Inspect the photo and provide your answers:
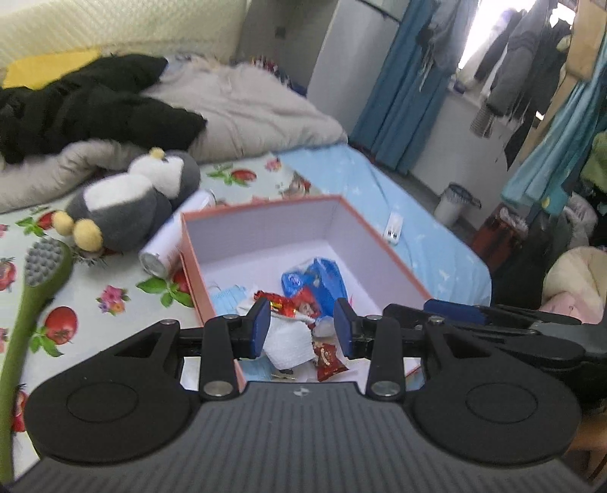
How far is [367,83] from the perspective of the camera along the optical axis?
7.026 feet

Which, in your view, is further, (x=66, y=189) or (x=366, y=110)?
(x=366, y=110)

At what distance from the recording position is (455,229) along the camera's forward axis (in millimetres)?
2030

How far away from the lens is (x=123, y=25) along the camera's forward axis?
1.077 m

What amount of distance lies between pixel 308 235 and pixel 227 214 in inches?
7.75

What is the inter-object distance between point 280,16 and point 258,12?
0.195 meters

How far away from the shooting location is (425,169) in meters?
2.304

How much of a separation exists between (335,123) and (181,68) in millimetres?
692

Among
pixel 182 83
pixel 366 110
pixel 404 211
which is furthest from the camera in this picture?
pixel 366 110

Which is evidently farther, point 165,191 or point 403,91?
point 403,91

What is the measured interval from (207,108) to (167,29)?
1218 millimetres

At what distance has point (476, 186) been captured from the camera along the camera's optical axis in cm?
197.4

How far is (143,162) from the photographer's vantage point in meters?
0.476

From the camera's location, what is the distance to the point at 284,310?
0.373 metres

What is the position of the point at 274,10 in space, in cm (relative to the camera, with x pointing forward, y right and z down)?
(160.8, -20.8, -170.0)

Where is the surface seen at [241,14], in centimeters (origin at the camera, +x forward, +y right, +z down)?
(149.5, -42.5, -156.2)

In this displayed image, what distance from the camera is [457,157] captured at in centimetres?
204.3

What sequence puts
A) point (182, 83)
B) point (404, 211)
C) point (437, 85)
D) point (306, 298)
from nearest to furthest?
point (306, 298), point (404, 211), point (182, 83), point (437, 85)

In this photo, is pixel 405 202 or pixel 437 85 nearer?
pixel 405 202

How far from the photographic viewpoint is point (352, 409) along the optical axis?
0.170 ft

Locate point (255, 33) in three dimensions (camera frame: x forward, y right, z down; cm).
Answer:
(166.8, -34.9, -150.9)

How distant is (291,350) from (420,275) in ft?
1.325

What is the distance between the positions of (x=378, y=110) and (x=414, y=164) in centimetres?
59.2
